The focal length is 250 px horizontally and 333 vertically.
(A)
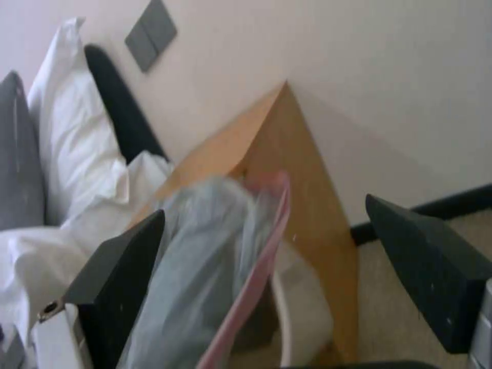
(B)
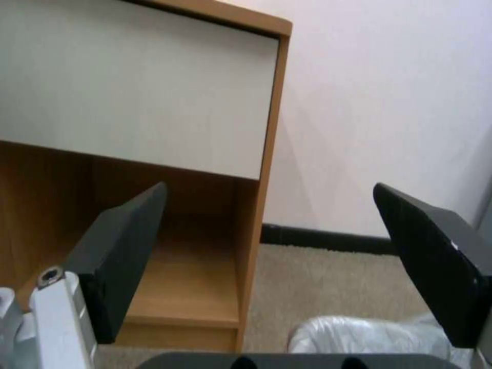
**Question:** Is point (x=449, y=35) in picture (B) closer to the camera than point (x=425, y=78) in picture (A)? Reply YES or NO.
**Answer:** NO

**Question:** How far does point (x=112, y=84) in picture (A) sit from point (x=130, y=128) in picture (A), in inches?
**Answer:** 4.6

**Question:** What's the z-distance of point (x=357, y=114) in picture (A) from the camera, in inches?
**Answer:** 24.1

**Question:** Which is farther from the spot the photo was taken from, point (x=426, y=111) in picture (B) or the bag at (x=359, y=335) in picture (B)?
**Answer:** point (x=426, y=111) in picture (B)

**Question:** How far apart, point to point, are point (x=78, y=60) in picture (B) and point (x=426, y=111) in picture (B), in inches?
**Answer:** 33.1

